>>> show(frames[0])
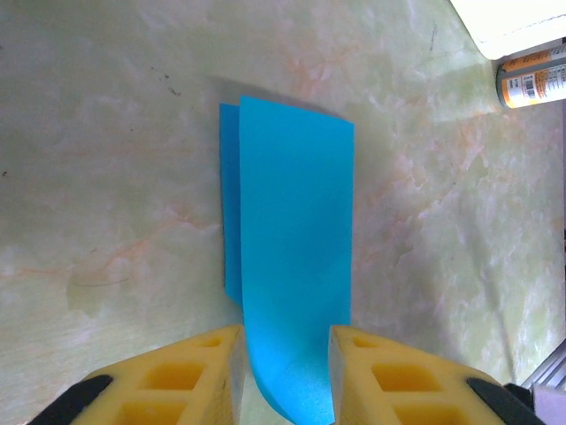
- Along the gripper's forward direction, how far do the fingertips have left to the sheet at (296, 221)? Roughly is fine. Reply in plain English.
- The forward distance from the fingertips along the gripper's axis to the sheet at (296, 221) is 0.11 m.
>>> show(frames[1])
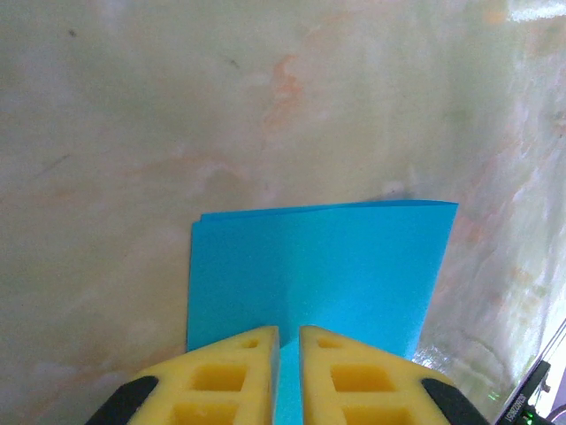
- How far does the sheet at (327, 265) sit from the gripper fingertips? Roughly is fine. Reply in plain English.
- The sheet at (327, 265) sits 0.02 m from the gripper's fingertips.
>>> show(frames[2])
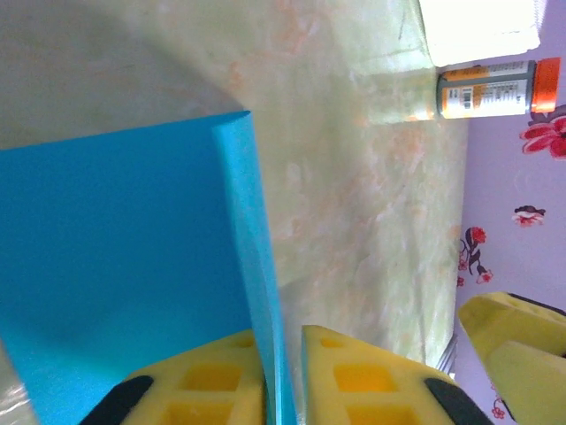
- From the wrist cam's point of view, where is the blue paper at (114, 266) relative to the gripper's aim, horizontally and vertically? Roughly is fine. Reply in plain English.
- Aiming the tool tip at the blue paper at (114, 266) without moving forward requires 0.05 m to the left and 0.01 m up.
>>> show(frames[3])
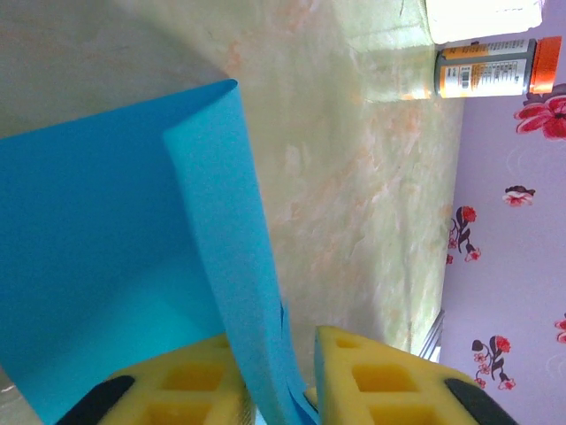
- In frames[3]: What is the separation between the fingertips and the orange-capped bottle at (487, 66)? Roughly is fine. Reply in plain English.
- The Euclidean distance from the gripper fingertips to the orange-capped bottle at (487, 66) is 0.38 m.
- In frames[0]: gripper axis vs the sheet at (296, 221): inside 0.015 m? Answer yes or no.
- no
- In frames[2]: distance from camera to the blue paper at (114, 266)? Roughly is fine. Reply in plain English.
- The blue paper at (114, 266) is at a depth of 0.10 m.
